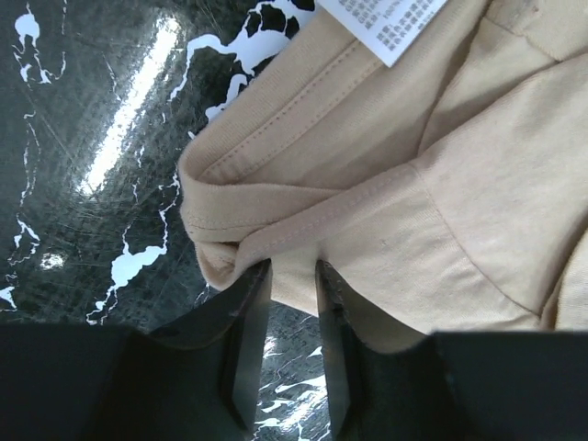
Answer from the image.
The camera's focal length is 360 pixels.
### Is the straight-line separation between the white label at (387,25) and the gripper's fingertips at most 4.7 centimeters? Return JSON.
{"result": false}

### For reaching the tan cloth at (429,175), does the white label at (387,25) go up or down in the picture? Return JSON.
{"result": "down"}

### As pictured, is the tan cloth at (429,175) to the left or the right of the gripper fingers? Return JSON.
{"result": "right"}

